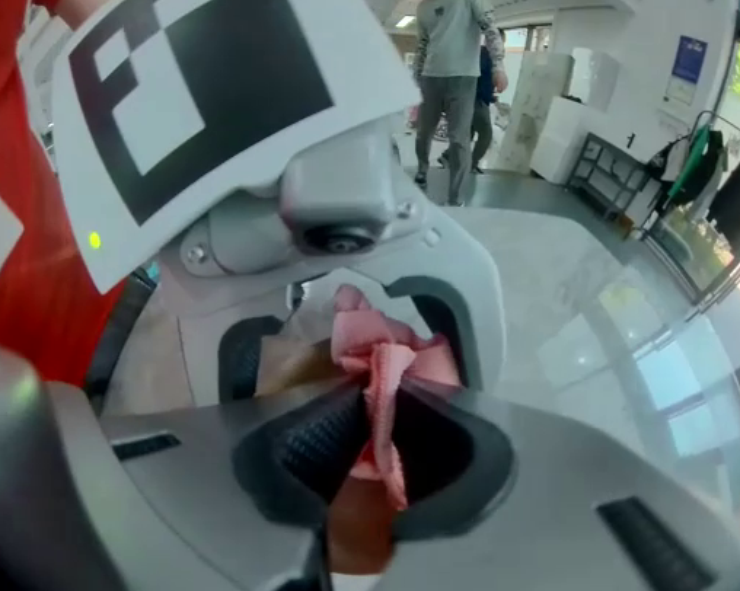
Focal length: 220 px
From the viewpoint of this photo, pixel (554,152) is 183.4 centimeters away.
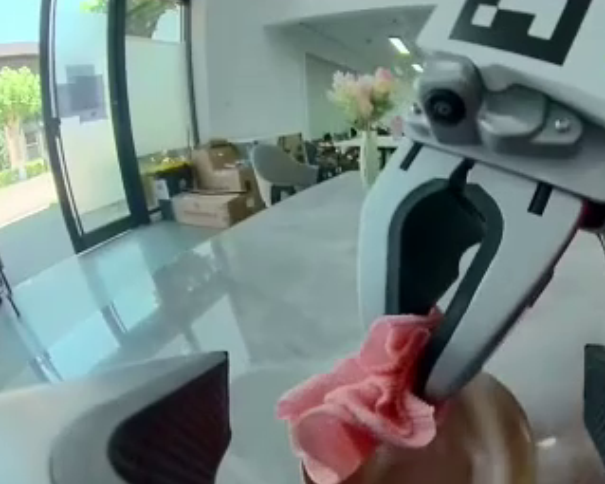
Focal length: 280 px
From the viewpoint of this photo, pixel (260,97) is 427.2 centimeters away.
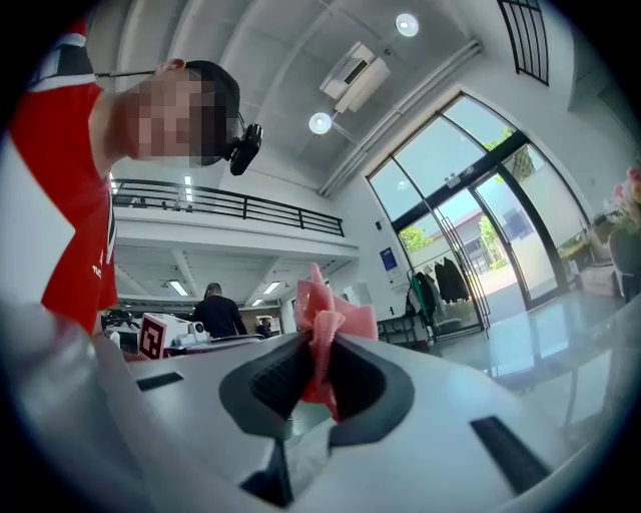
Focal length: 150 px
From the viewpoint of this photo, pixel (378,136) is 314.8 centimeters away.
